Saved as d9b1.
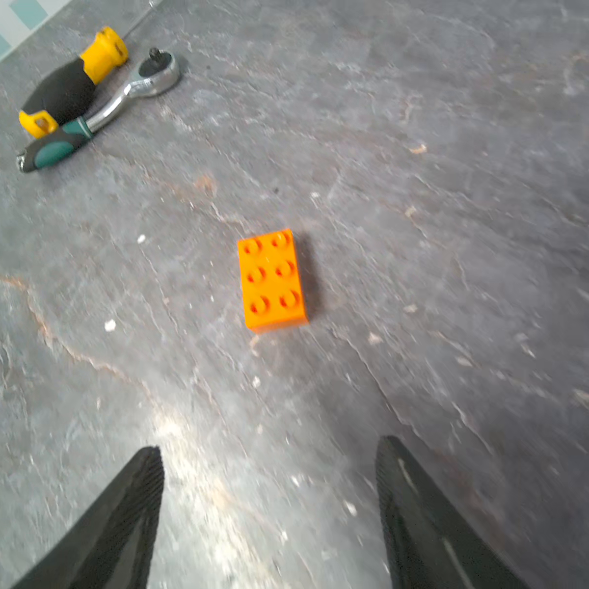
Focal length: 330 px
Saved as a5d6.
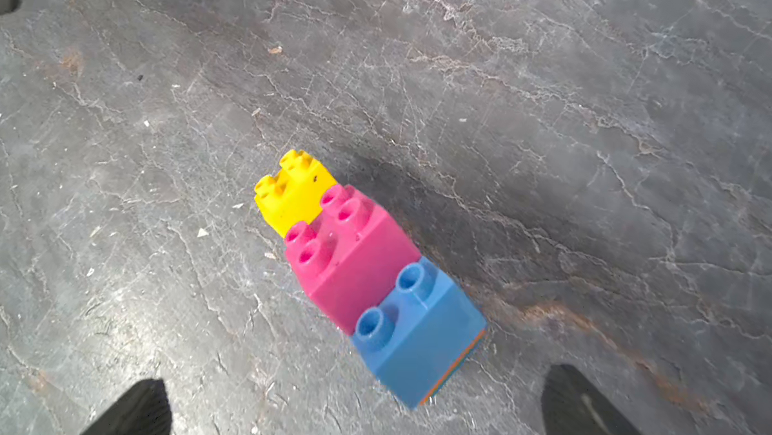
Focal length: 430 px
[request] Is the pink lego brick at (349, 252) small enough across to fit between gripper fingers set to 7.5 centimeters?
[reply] Yes.
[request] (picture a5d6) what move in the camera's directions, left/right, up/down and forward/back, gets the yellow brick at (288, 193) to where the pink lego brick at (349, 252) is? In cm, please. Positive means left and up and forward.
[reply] [-2.5, -1.2, -5.9]
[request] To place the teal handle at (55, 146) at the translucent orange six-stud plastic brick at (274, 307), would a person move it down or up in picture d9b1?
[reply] down
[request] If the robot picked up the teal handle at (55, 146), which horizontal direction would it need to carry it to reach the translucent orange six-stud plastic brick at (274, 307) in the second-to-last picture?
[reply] right
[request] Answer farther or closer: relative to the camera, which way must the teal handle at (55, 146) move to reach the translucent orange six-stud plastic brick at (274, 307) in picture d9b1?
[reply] closer
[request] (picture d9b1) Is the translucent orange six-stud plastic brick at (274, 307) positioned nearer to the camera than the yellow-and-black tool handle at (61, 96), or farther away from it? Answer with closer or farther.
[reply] closer
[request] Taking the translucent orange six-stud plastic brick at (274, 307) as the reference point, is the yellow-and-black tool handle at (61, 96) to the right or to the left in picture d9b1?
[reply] left
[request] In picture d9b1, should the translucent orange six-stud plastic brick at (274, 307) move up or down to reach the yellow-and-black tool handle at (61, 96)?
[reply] up
